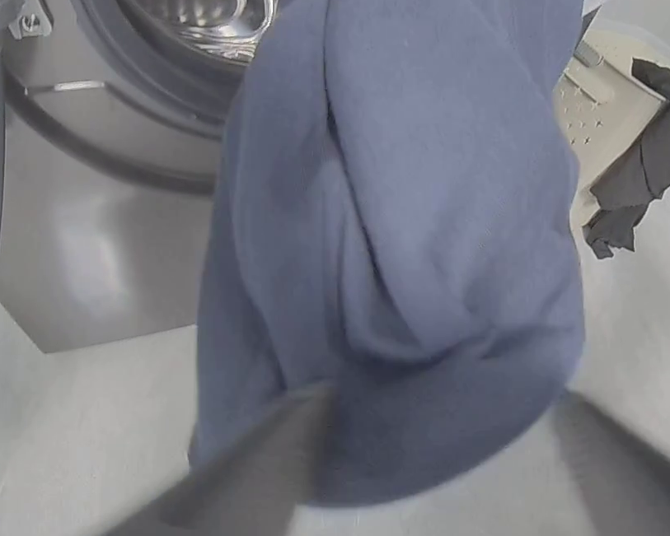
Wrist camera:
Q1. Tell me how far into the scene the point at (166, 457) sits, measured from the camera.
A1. 47.1cm.

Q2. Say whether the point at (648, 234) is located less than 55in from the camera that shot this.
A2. Yes.

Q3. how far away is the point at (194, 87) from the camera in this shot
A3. 28.3cm.

